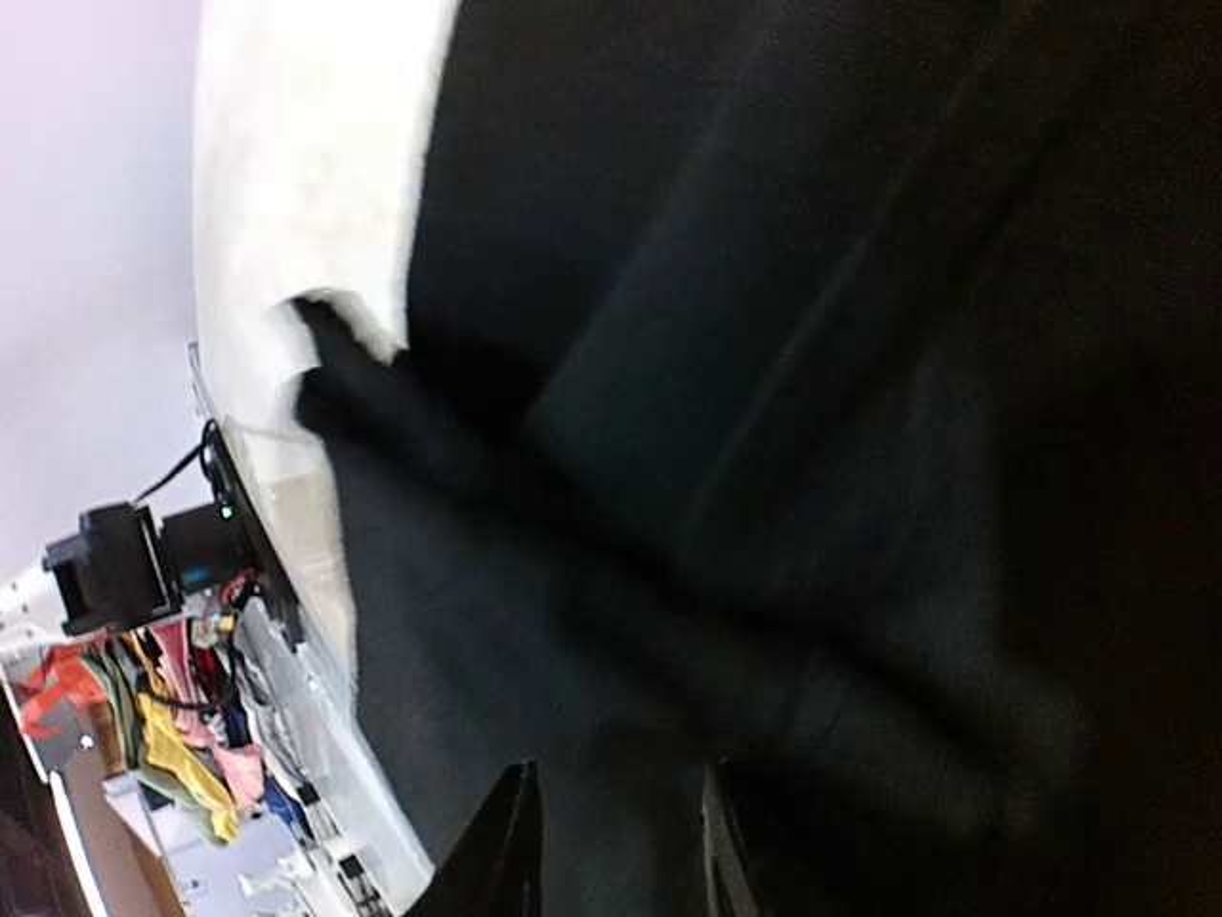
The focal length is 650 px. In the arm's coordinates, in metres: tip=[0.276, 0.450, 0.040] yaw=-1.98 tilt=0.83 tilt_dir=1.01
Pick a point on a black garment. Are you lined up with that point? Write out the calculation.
Black garment: pixel (663, 478)
Spot straight below the gripper: (661, 764)
Gap right in the image ≈ -0.006 m
Gap up in the image ≈ 0.047 m
Image right, in the arm's axes = (cos(yaw), sin(yaw)) = (cos(-1.98), sin(-1.98)) = (-0.398, -0.917)
Image up, in the arm's axes = (-sin(yaw), cos(yaw)) = (0.917, -0.398)
Move = gap right × image right + gap up × image up = -0.006 × (-0.398, -0.917) + 0.047 × (0.917, -0.398) = (0.045, -0.013) m
Target = tip + move = (0.276, 0.450) + (0.045, -0.013) = (0.321, 0.437) m
Length of the move = √(0.045² + (-0.013)²) = 0.047 m
Lined up (within 0.02 m)? 0.047 ≥ 0.02, so no
